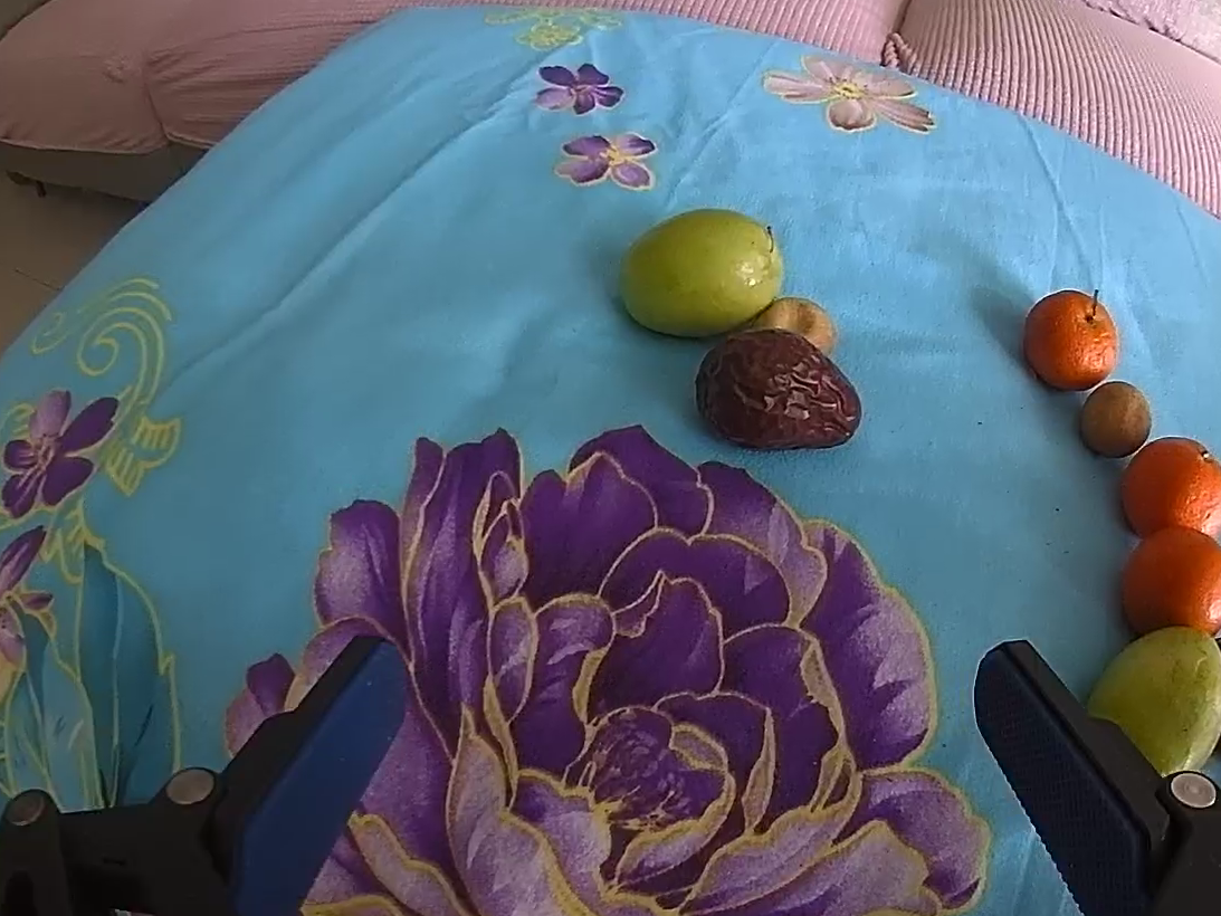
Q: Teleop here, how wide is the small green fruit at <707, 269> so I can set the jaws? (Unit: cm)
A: About 4.8 cm.
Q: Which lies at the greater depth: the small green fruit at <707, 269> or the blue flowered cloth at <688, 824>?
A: The small green fruit is farther.
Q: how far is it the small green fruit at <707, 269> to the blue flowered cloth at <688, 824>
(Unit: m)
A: approx 0.145 m
